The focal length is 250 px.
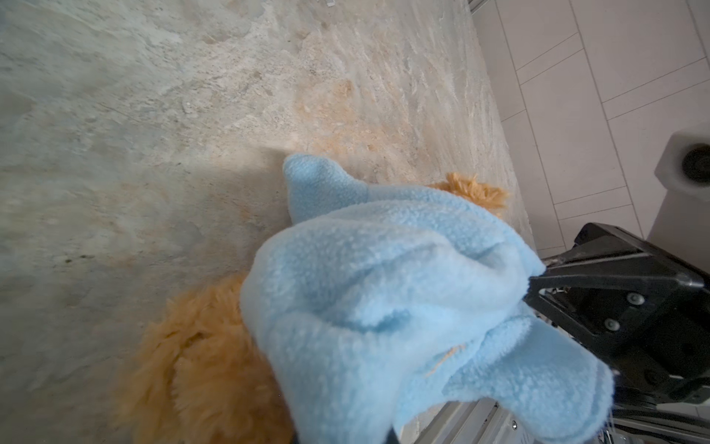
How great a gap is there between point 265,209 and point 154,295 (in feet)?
0.251

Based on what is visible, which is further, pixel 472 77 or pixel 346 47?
pixel 472 77

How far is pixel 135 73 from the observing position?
138 mm

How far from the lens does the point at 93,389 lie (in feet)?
0.344

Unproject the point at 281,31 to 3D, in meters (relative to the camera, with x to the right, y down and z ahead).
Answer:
(-0.052, -0.164, 0.212)

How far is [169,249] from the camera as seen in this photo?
0.132 m

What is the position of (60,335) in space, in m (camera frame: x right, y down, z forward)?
(-0.117, 0.038, 0.102)

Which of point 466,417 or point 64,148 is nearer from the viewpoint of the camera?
point 64,148

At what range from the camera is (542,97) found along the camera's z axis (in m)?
0.611

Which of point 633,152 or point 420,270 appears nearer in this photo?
point 420,270

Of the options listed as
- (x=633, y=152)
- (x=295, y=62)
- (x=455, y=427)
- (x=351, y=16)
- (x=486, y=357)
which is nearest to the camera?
(x=486, y=357)

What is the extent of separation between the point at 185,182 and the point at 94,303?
68 millimetres

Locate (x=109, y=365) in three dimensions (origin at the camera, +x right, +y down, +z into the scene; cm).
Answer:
(-10.3, 5.3, 10.9)

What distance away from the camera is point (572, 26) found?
22.08 inches

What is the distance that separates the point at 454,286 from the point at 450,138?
0.396m

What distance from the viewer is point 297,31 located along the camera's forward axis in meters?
0.225

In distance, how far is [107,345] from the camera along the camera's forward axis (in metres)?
0.110

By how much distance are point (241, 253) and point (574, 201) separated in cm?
76.2

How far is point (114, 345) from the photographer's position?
0.112 m

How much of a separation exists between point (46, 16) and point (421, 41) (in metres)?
0.435

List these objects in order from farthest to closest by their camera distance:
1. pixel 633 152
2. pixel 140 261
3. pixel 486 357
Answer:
pixel 633 152
pixel 140 261
pixel 486 357

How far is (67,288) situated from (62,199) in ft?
0.122

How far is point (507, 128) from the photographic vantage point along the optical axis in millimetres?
671
